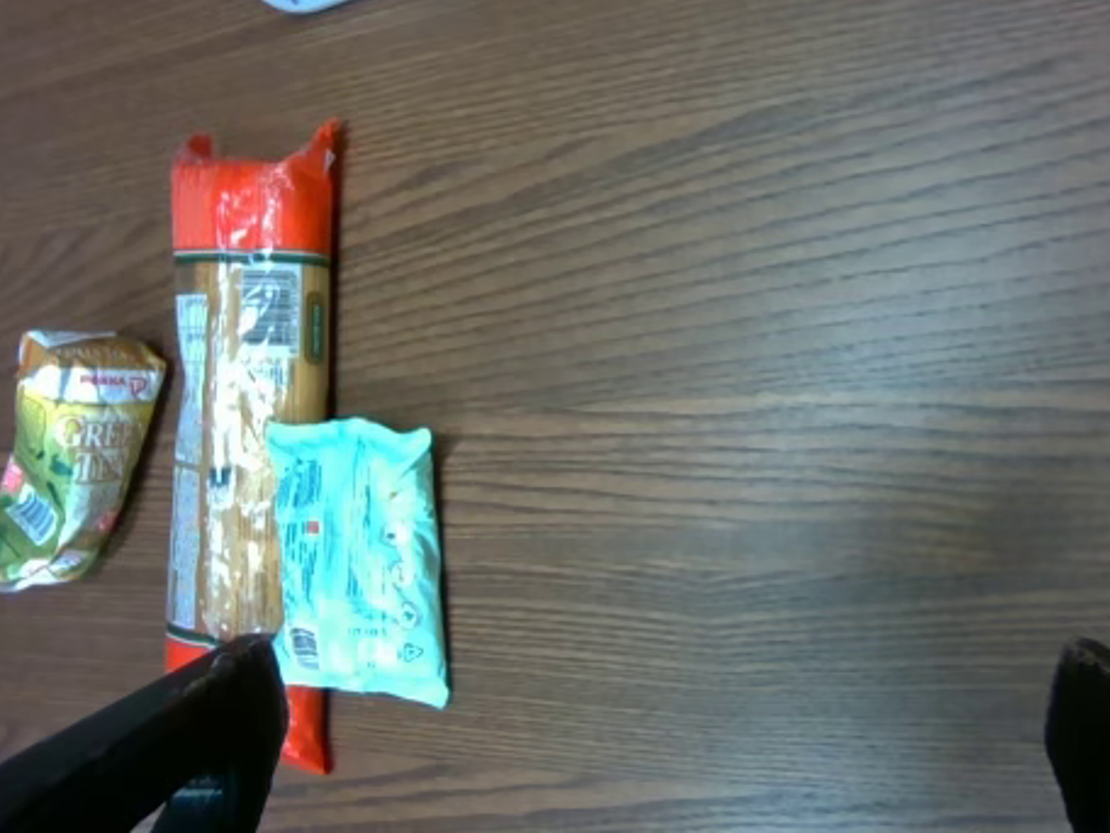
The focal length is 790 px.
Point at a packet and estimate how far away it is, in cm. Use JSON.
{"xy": [93, 373], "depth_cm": 39.1}
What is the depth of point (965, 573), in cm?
30.4
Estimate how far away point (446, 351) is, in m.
0.375
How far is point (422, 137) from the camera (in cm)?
38.1
